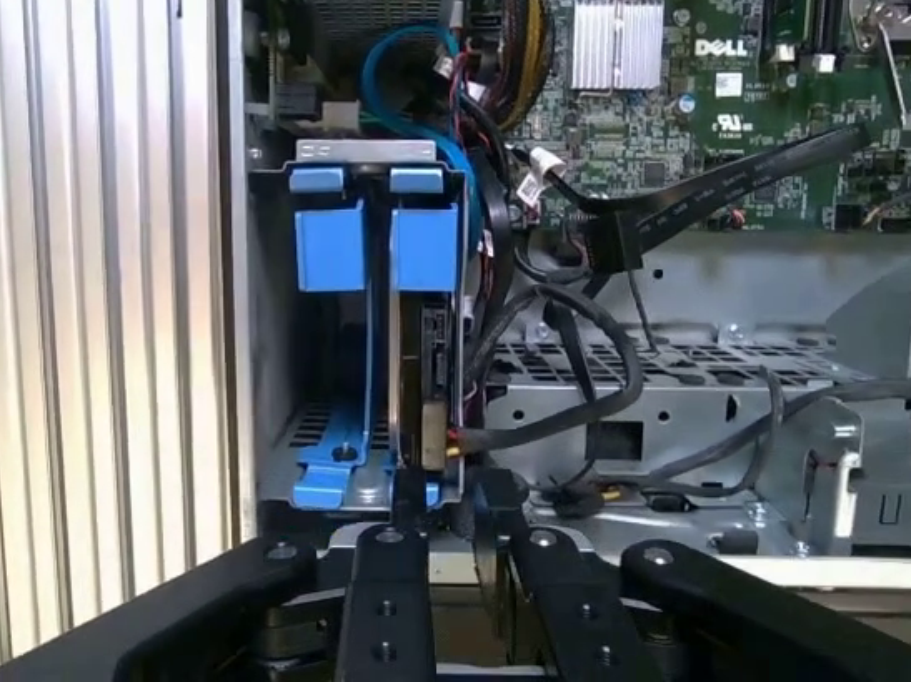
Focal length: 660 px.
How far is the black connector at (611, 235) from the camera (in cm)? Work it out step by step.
Actual size: about 1.4 cm
Opposite edges: (608, 214), (617, 273)
Apparent size = sqrt((617 - 608)^2 + (273 - 214)^2) = 60 px
Distance = focal length * actual size / apparent size = 660 * 1.4 / 60 = 15.4 cm
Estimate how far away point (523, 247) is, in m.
0.35
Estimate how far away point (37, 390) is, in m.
0.38
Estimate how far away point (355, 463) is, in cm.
24.6
